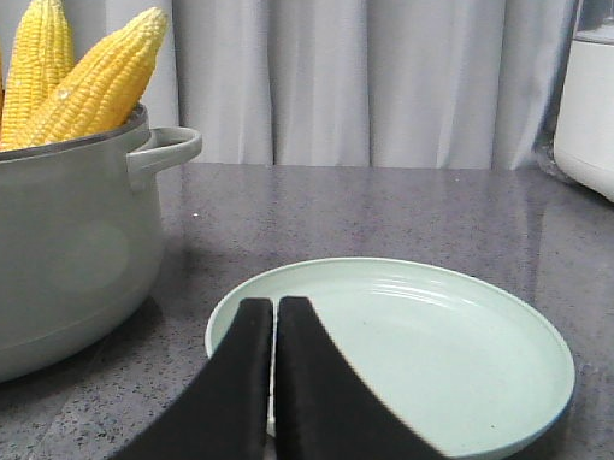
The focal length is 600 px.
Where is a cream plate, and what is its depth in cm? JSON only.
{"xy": [467, 364], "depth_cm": 34.1}
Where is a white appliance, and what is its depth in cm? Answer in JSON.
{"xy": [609, 117], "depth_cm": 59.3}
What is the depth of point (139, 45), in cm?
38.3
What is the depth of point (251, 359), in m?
0.091
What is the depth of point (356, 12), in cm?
71.8
